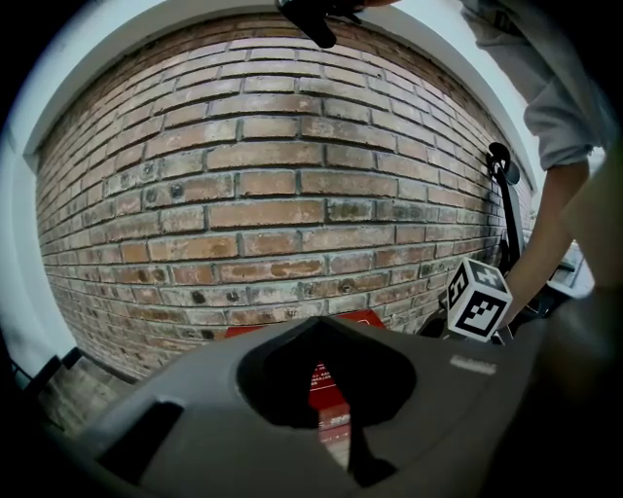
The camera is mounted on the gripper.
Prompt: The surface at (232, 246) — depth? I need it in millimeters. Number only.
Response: 276

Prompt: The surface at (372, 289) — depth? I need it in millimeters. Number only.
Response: 369

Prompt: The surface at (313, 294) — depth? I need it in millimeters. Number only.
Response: 336

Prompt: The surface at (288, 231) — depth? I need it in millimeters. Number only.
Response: 293

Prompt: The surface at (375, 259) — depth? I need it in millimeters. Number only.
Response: 349

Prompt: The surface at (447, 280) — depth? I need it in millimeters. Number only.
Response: 447

